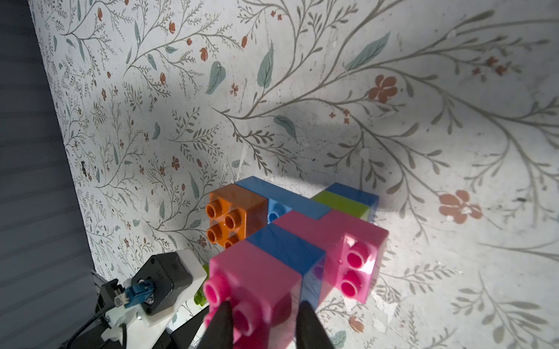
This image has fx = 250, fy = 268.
Estimate, in the real 3D scene, the distance from the light-blue bar @ (283, 194) to the pink end brick @ (250, 274). Give it in centimeters. No need to be exact.
7 cm

From where this photo was taken, how far away is the orange brick @ (236, 210) in centimeters? No need to be exact.
14 cm

How much more depth does point (123, 239) have than the light-blue bar @ (283, 194) in centimeters? No need to be exact.
30 cm

What's the depth to point (19, 183) in centimeters? No need to be exact.
52 cm

Give the depth of point (410, 61) relative to the camera. Give it in centimeters. No need to be exact.
14 cm

Compute the depth of point (248, 299) in camera coordinates. Give it in centimeters. No need to be exact.
9 cm

What is the distance between the camera and the pink end brick @ (250, 274) in centimeters? No need to be exact.
9 cm

